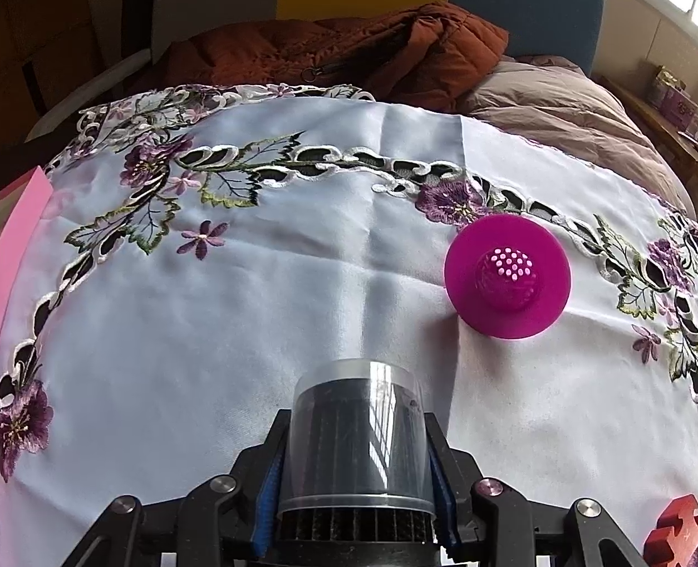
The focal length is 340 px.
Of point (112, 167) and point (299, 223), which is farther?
point (112, 167)

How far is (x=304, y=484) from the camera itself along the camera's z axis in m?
0.072

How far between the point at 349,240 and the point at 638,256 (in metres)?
0.224

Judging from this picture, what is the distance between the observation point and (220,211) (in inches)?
7.15

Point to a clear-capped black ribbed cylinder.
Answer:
(357,442)

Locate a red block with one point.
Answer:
(674, 535)

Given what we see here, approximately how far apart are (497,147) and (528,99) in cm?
23.9

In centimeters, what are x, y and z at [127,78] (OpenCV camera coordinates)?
(-56.3, -55.4, 62.8)

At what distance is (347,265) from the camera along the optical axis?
0.163 meters

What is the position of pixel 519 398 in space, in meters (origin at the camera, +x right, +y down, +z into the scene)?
(0.074, 0.047, 0.128)

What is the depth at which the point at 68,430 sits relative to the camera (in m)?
0.100

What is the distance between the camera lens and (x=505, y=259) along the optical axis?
0.133 meters

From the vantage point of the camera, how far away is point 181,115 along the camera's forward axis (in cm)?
26.8

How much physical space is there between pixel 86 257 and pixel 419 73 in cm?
45.9

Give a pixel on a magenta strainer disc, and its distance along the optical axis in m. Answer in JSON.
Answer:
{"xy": [509, 279], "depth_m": 0.134}

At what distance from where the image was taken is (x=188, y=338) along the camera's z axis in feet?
0.438

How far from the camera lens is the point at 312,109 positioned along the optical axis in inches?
10.52

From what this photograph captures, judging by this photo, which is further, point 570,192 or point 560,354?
point 570,192

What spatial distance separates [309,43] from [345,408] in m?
0.615
